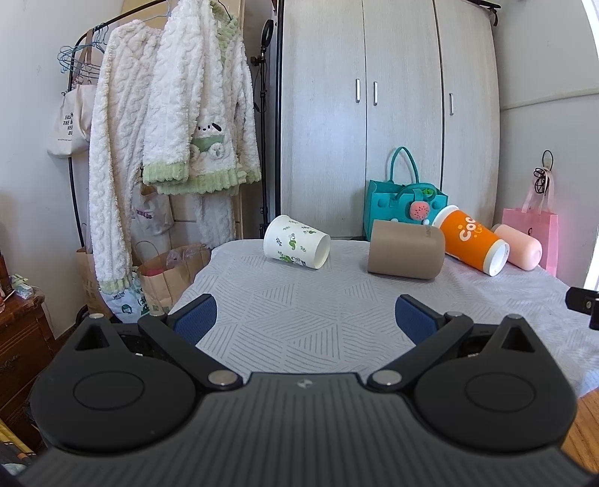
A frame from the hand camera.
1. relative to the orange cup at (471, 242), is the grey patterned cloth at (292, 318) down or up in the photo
down
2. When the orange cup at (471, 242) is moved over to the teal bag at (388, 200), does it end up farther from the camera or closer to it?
farther
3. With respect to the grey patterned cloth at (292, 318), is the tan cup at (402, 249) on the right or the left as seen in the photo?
right
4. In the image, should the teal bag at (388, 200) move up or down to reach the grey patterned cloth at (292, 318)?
down
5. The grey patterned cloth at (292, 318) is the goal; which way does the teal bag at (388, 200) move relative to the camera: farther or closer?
closer
